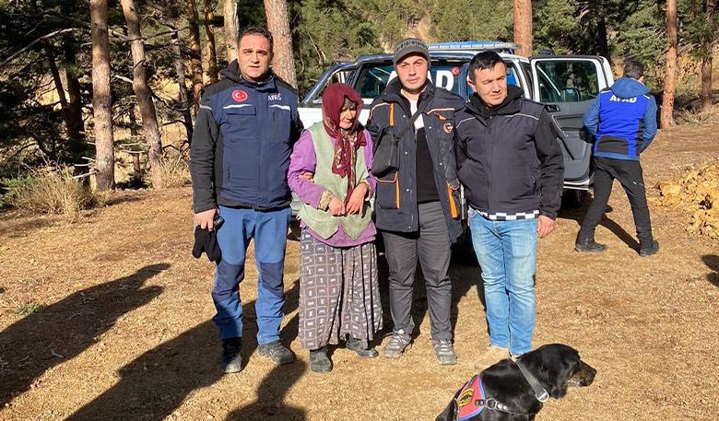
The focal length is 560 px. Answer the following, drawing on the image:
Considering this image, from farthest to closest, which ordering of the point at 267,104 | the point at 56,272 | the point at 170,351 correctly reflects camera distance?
the point at 56,272 → the point at 170,351 → the point at 267,104

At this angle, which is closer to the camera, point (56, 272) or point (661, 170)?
point (56, 272)

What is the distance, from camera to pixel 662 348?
3.59m

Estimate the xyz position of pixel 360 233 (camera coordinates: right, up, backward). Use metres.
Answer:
(0.01, -0.14, -3.31)

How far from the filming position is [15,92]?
14.0 metres

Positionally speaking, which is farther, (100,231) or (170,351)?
(100,231)

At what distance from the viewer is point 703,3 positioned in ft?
63.5

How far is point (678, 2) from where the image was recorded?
2028cm

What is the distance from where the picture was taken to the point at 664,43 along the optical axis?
18428 mm

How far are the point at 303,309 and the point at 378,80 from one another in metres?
3.26

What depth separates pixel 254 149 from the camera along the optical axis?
3.19m

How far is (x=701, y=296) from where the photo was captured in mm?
4417

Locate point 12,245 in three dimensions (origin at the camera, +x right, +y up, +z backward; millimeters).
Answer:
(-3898, -395, -6382)

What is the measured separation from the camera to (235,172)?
321 cm

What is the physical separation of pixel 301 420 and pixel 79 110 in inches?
591

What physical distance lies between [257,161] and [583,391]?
7.40ft

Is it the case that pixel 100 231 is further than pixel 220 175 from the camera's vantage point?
Yes

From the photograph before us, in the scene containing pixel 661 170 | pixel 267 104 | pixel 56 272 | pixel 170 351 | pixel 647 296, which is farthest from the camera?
pixel 661 170

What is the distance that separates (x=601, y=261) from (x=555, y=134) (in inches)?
109

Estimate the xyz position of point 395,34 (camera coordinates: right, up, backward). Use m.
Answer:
(4.09, 19.70, -62.99)

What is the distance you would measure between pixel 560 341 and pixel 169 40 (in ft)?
50.0

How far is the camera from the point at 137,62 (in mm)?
12536

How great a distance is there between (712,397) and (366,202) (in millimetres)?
2191
